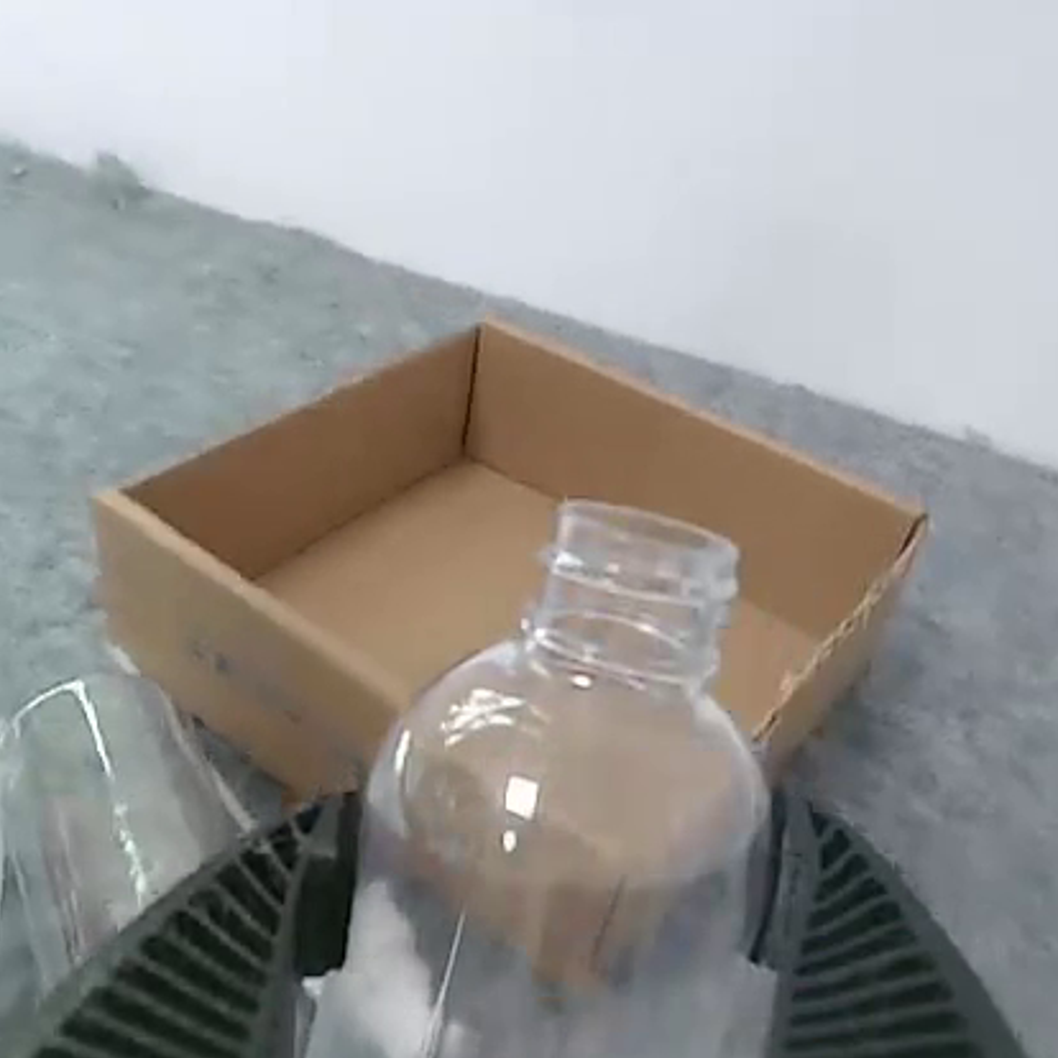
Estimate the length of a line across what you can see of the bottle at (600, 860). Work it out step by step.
Real size: about 4.2 cm
Opposite edges: (362, 846), (747, 869)
Apparent size = sqrt((747 - 362)^2 + (869 - 846)^2) = 386 px
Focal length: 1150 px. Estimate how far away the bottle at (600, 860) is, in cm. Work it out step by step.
Distance = focal length * real size / apparent size = 1150 * 4.2 / 386 = 12.5 cm
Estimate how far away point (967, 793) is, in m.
0.31
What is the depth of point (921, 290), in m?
0.44
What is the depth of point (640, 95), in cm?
44.8
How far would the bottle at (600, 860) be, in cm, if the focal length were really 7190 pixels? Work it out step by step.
Distance = focal length * real size / apparent size = 7190 * 4.2 / 386 = 78.2 cm
